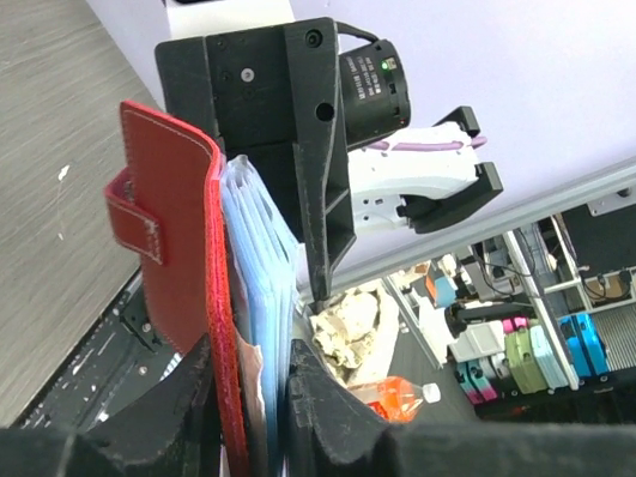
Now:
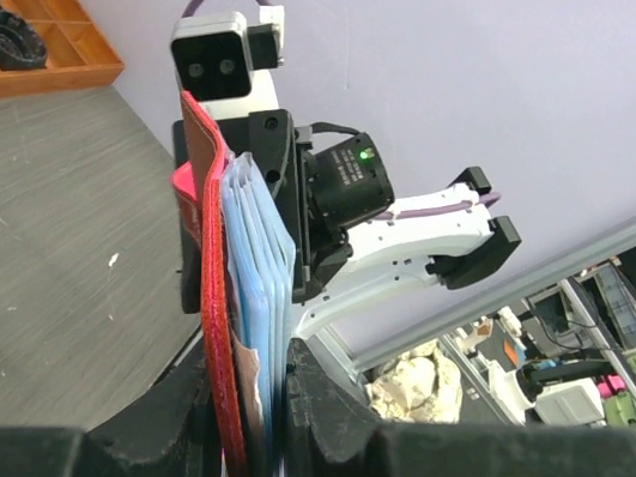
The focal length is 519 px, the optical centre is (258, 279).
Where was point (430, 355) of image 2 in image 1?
[374, 291]
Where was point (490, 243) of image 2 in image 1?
[472, 189]
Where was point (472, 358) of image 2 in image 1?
[406, 294]
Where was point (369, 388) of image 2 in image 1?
[314, 321]
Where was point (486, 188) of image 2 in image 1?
[475, 131]
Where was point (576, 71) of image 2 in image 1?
[562, 19]
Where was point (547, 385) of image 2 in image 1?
[471, 323]
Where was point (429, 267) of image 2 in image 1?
[400, 209]
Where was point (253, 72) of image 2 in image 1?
out of view
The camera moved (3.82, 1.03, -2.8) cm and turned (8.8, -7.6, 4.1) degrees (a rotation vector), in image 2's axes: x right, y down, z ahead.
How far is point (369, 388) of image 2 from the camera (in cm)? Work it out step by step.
Same point in image 1: (314, 321)
Lens distortion: small
Without the rotation = (314, 321) rotated by (-8.8, 7.6, -4.1) degrees = (393, 398)
Shift in x = 393 - 369 = 24 px
Pixels from centre = 393 - 258 = 135 px
Depth = (focal length × move right - pixels from centre × move ahead) / shift = (519 × 3.82 - 135 × (-2.8)) / 24 = (1982.58 - (-378)) / 24 = 2360.58 / 24 = 98.4 cm
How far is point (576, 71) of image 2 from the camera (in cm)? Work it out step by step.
Same point in image 1: (562, 19)
Lens distortion: small
Without the rotation = (562, 19) rotated by (-8.8, 7.6, -4.1) degrees = (620, 71)
Shift in x = 620 - 576 = 44 px
Pixels from centre = 620 - 258 = 362 px
Depth = (focal length × move right - pixels from centre × move ahead) / shift = (519 × 3.82 - 362 × (-2.8)) / 44 = (1982.58 - (-1013.6)) / 44 = 2996.18 / 44 = 68.1 cm
